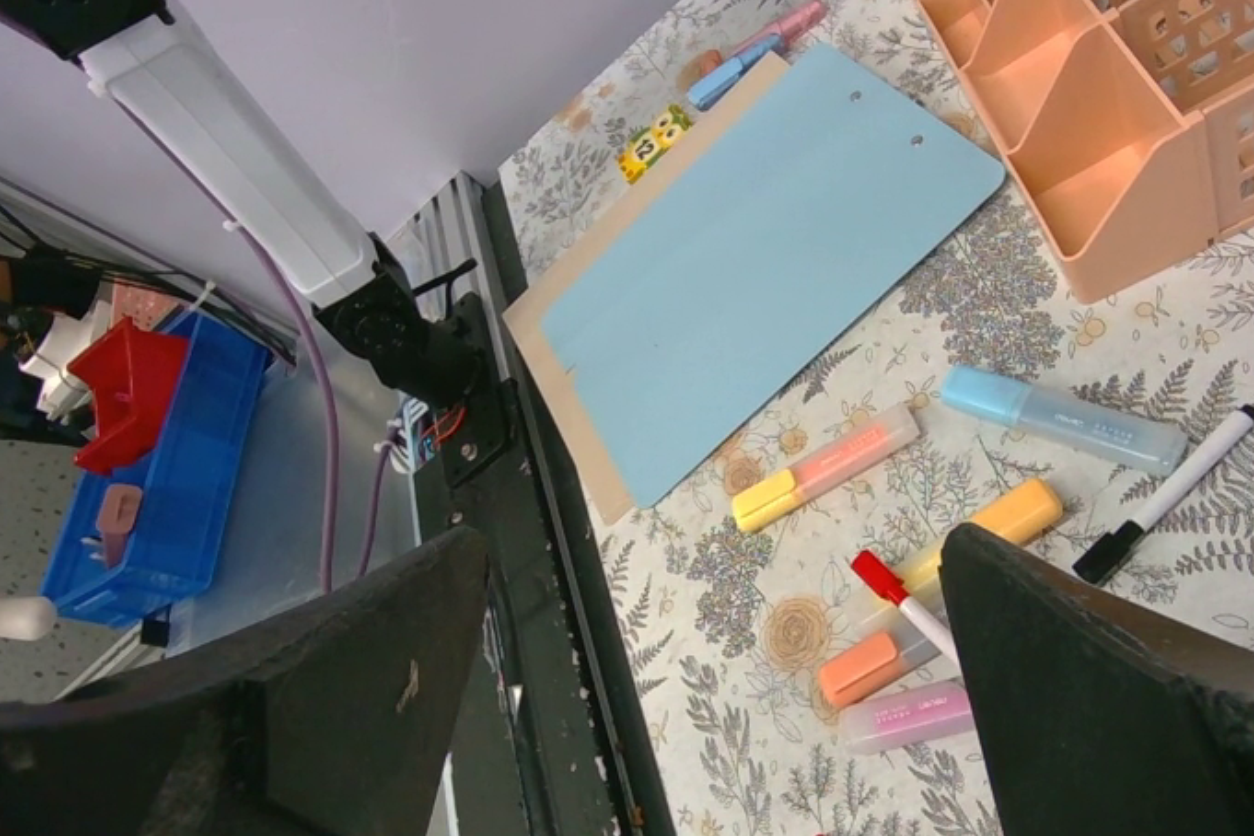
Turning the picture 90 degrees anticlockwise into portrait, which half would hold the thin teal plastic folder, the top or bottom?
Answer:
Top.
Would taping a card over the right half of the image leave the blue bin located at (186, 472) mostly uncovered?
Answer:
Yes.
Poking the thin teal plastic folder so it moves toward the image's vertical centre line: right or left side?
Answer:
Right.
